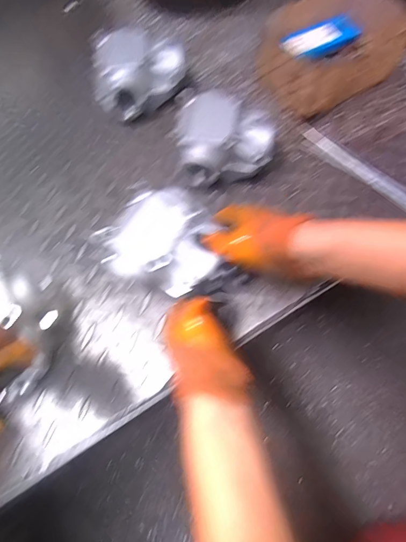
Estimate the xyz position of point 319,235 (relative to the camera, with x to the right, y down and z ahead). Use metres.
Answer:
(0.115, -0.035, 0.334)

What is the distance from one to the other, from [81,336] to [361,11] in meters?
0.72

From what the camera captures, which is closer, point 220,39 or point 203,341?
point 203,341

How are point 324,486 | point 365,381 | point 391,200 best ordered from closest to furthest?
1. point 391,200
2. point 324,486
3. point 365,381

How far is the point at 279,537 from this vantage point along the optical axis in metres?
0.29

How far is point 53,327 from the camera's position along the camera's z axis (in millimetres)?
460

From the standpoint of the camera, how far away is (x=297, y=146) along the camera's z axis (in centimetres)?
56.6

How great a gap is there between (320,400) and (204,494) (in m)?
0.42

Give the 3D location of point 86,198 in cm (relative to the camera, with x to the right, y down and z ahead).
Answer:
(-18.7, -11.6, 54.7)

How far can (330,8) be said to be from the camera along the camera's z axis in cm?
62.7

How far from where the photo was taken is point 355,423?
24.84 inches

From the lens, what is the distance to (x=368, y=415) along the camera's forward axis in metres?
0.63

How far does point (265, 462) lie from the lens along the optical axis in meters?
0.31

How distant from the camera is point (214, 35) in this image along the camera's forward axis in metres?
0.69

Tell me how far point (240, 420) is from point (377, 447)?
43.9 cm

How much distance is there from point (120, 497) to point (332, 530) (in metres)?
0.36

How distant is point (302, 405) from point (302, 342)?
0.12 m

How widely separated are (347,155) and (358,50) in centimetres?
20.5

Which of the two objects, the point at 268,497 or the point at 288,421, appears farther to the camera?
the point at 288,421

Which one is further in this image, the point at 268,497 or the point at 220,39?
the point at 220,39

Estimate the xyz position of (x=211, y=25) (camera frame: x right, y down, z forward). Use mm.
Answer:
(18, -502, 696)

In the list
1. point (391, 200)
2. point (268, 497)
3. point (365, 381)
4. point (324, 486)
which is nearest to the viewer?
point (268, 497)

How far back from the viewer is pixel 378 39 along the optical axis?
0.61 meters
